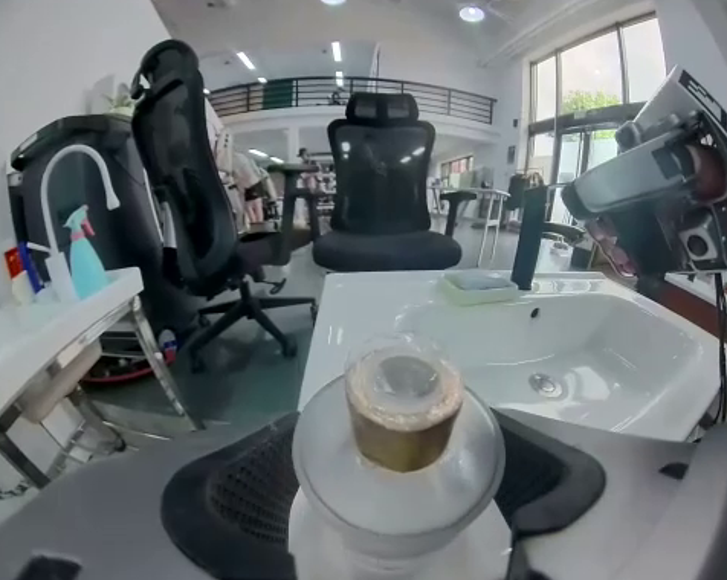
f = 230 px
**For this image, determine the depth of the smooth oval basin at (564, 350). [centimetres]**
35.6 centimetres.

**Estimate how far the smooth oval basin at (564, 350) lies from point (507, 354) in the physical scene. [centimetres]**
15.5 centimetres.

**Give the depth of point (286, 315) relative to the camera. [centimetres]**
123.2 centimetres.

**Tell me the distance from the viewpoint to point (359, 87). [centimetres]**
432.7 centimetres.

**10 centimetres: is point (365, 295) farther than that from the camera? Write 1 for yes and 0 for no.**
1

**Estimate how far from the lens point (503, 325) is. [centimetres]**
32.9 centimetres.

